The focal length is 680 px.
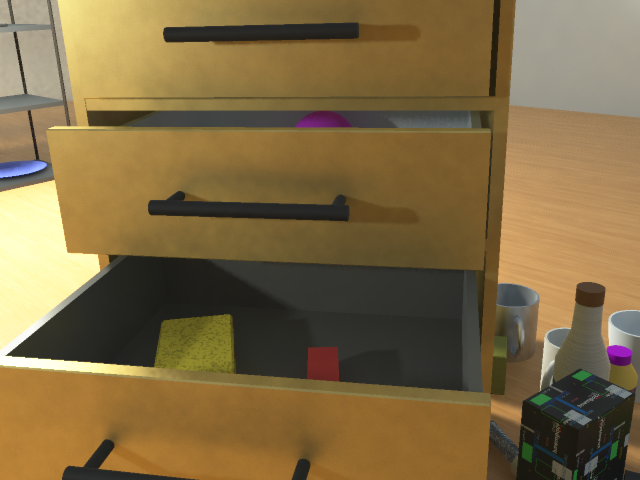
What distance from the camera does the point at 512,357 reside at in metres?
1.038

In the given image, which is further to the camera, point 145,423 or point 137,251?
point 137,251

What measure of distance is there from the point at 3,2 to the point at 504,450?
3.592 metres

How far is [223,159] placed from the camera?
1.612ft

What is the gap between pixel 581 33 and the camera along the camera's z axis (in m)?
2.924

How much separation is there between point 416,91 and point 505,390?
1.968 feet

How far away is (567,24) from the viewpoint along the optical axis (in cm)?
295.5

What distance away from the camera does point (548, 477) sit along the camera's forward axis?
664mm

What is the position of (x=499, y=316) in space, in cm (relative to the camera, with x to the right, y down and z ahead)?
(27.1, 11.6, 102.1)

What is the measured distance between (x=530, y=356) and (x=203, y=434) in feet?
2.517

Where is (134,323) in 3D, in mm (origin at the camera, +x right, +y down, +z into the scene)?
(-177, 80, 645)

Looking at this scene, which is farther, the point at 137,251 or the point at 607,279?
the point at 607,279

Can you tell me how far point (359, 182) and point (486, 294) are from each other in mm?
165

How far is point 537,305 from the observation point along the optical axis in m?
1.028

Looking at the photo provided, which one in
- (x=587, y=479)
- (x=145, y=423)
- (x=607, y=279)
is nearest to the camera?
(x=145, y=423)

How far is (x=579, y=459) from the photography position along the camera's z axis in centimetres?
63.6

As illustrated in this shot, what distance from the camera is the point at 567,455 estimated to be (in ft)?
2.092

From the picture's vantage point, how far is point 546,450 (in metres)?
0.658

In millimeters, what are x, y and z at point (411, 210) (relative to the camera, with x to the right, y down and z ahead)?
(65, -21, 478)

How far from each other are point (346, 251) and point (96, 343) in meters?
0.238

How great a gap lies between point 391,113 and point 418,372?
0.308 m

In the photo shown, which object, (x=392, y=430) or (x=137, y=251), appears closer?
(x=392, y=430)

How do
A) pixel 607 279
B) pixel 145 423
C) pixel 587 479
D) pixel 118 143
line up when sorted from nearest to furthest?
1. pixel 145 423
2. pixel 118 143
3. pixel 587 479
4. pixel 607 279
